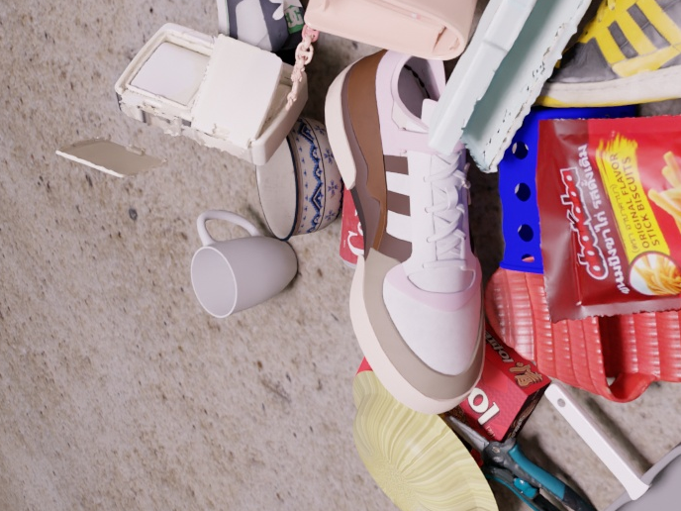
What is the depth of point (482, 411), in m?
0.787
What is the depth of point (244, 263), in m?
0.877
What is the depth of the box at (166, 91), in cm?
73.9
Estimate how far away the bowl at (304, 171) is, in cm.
83.7
